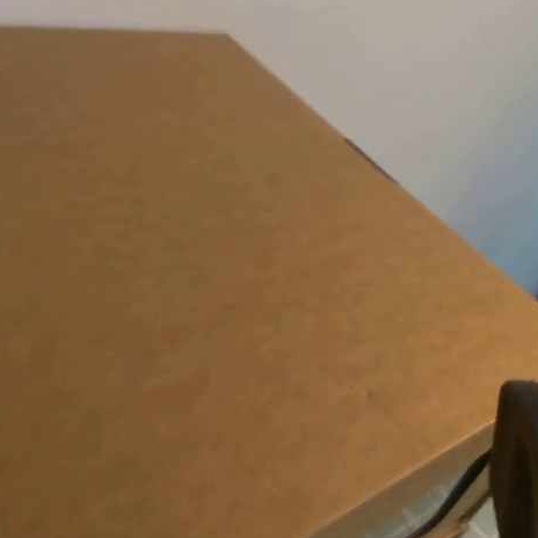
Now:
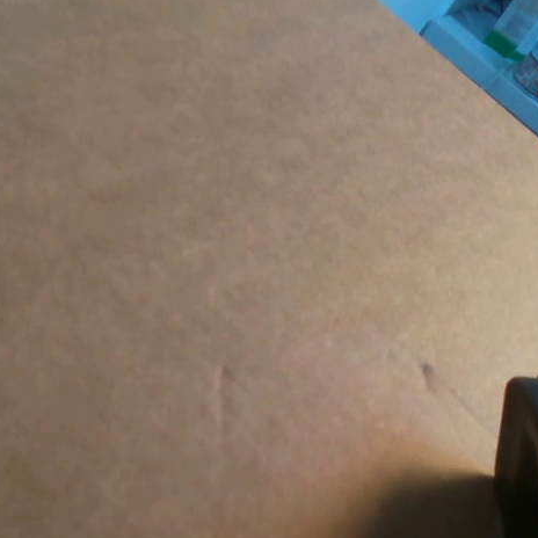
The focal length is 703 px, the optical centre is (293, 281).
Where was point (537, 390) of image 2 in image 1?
on the gripper
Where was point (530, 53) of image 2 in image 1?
out of view
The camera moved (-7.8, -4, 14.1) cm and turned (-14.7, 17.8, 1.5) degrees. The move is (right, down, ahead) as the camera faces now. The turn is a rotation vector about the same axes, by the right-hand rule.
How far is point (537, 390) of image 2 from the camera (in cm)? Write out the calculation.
In image 1: it moves with the camera, so can't triangulate
Depth by eye ≈ 11.2 cm
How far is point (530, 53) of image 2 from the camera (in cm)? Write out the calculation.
In image 1: out of view, so can't triangulate
Depth by eye ≈ 130.3 cm
